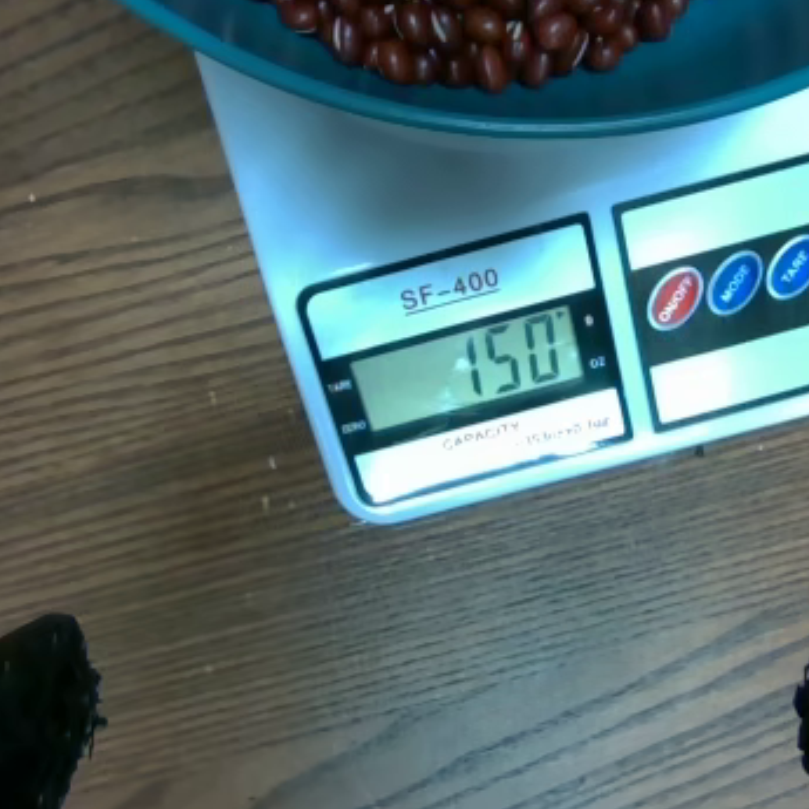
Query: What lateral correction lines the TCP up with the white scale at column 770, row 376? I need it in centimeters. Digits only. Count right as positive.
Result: 7.4
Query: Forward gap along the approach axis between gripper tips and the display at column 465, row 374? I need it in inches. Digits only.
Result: 3.6
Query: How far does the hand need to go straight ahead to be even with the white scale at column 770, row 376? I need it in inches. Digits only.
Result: 3.8
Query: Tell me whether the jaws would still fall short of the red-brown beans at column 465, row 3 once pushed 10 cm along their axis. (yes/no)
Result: no
